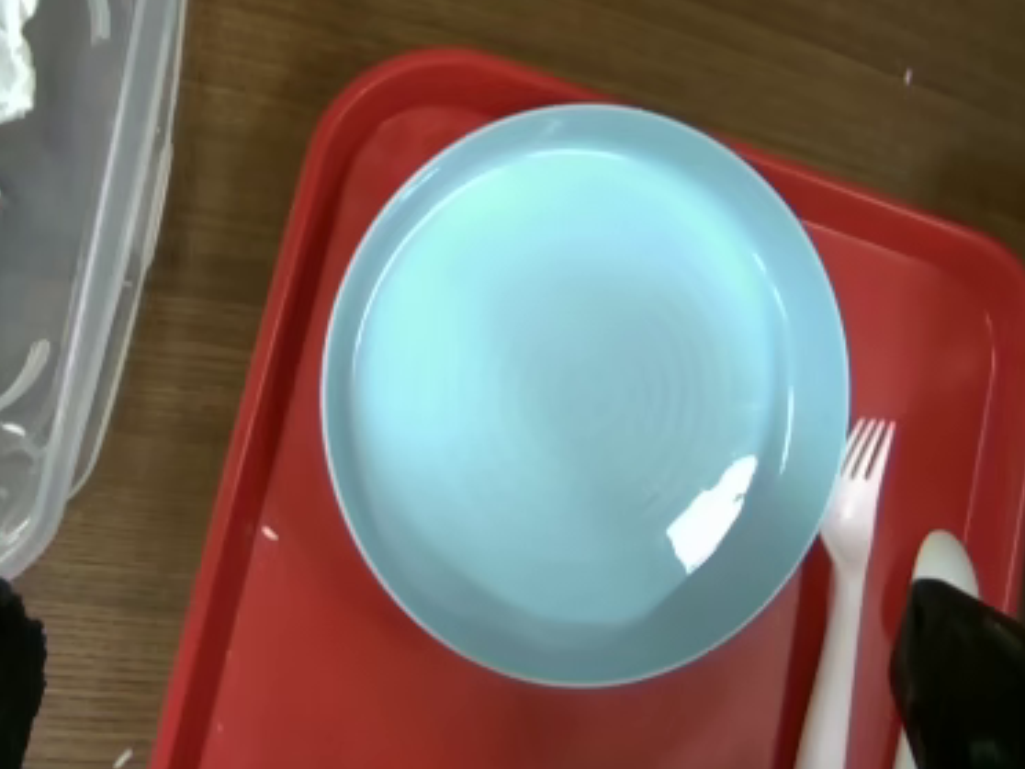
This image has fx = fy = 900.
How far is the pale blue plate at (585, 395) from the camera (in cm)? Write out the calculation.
True size ≈ 18.6 cm
Edges: (585, 106), (585, 684)
Size in pixels = 684 - 106 = 578 px
Depth = focal length * true size / size in pixels = 900 * 18.6 / 578 = 29.0 cm
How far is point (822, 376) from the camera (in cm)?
31.4
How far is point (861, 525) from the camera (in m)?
0.33
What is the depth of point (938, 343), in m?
0.35
